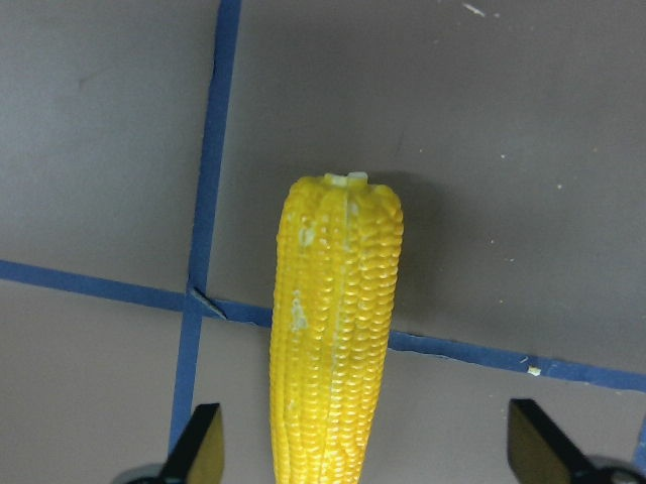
### which one closer to camera, the spot at pixel (579, 189) or the spot at pixel (189, 439)?
The spot at pixel (189, 439).

### What's the as-the-crow-flies distance from the spot at pixel (11, 418) to the spot at pixel (579, 189)?
Approx. 31.6cm.

### How far apart are the spot at pixel (610, 439) and the spot at pixel (189, 439) in real space, point to point?
Approx. 22.2cm.

### How far does the spot at pixel (286, 306) lie from the point of view of this shot?
Approx. 19.1cm.

### How far does the camera sit from the spot at pixel (610, 439)?
Approx. 23.9cm.

### Report the depth value at the spot at pixel (114, 233).
Approx. 23.2cm.

### What distance separates the spot at pixel (114, 233) from the spot at pixel (286, 306)?
Approx. 10.2cm.

### is the spot at pixel (438, 389) further away than 20cm from cam
Reply YES or NO.
YES.

